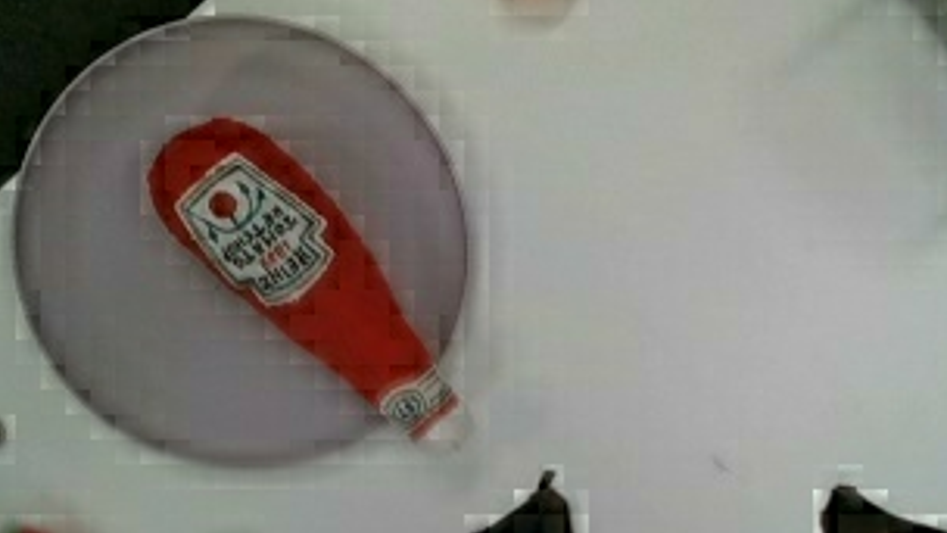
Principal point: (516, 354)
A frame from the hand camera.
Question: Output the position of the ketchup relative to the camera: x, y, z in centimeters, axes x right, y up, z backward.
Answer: (-10.5, 2.9, -49.0)

